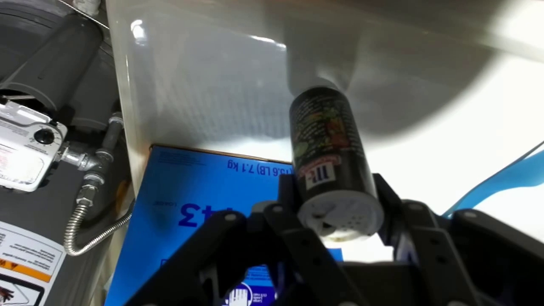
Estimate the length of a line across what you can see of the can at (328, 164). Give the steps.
Physical size ≈ 3.6 cm
Edge pixels: (296, 175), (364, 154)
Size in the image = √((364 − 296)² + (175 − 154)²) = 71 px
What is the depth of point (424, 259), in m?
0.089
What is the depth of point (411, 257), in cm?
9.8
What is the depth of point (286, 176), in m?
0.159
